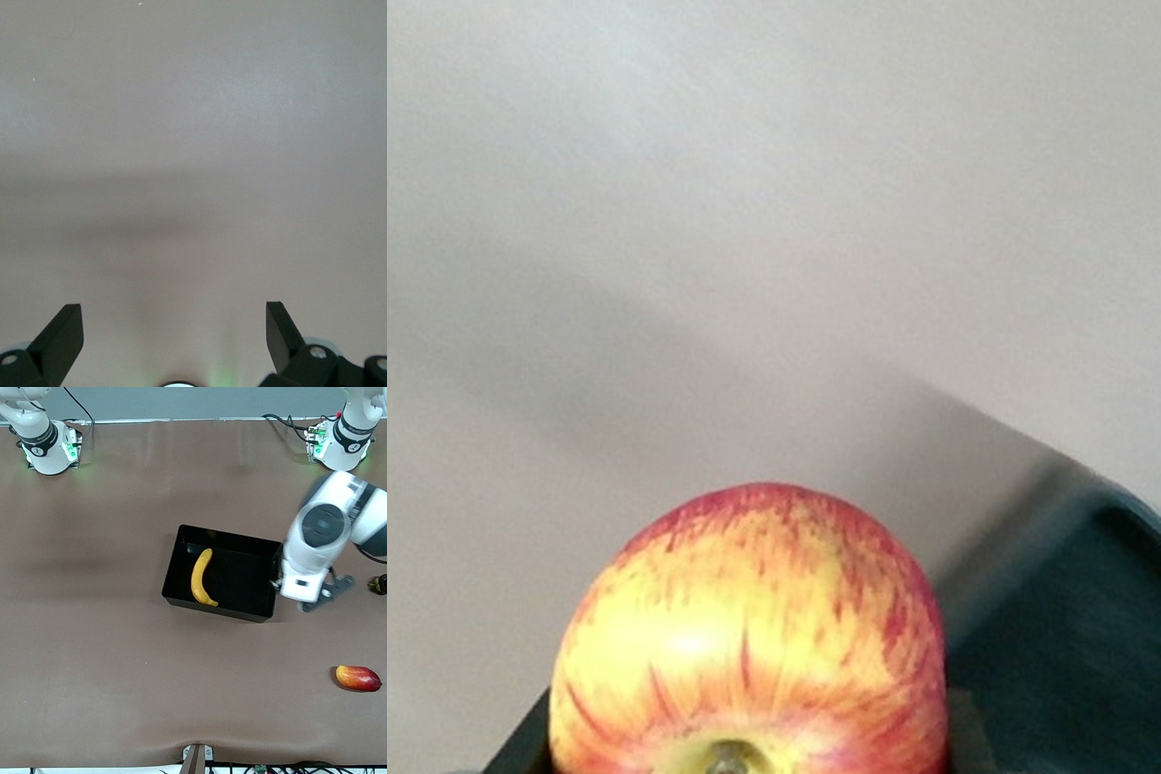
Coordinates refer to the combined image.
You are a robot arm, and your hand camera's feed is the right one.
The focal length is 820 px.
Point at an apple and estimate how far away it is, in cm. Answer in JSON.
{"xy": [748, 713], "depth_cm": 11.5}
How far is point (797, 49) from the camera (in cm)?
33.8
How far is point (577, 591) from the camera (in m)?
0.403
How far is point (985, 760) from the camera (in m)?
0.128
